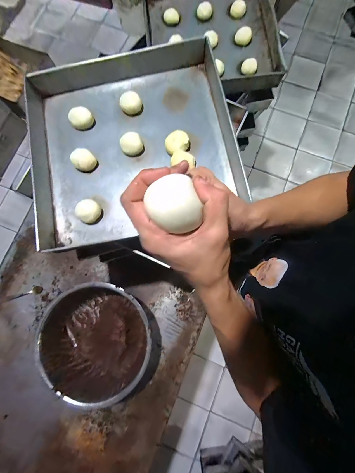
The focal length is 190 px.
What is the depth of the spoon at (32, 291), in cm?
73.4
